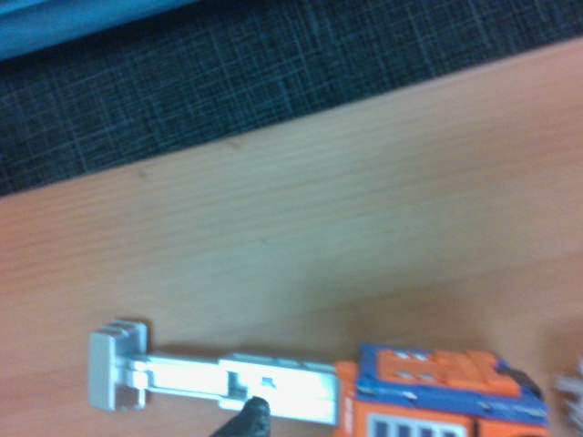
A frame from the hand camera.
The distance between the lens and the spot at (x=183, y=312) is 180 mm.
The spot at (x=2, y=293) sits 187 mm from the camera.
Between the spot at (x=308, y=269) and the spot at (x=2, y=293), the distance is 103 mm.
